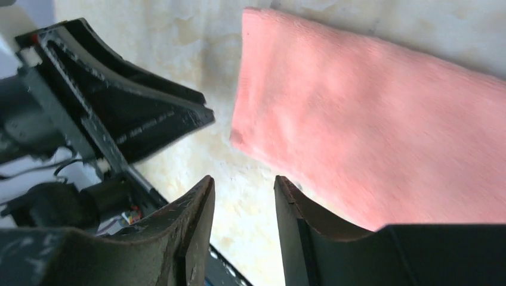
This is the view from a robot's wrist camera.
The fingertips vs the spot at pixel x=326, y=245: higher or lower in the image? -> Higher.
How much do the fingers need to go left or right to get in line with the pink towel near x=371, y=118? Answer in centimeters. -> Right by 9 cm.
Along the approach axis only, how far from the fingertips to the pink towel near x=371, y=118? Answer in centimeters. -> 5 cm.
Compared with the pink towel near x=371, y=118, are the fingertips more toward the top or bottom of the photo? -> Bottom.
